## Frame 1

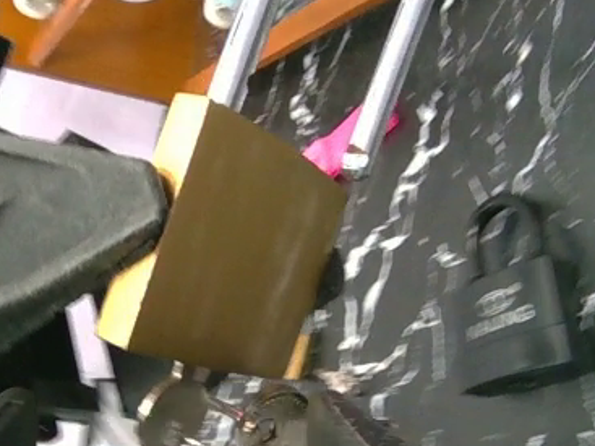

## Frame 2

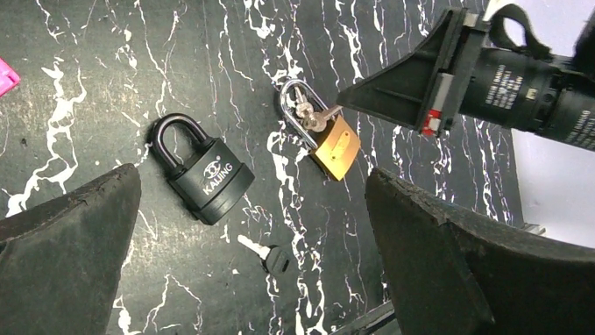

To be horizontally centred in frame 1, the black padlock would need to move left.
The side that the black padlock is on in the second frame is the left.
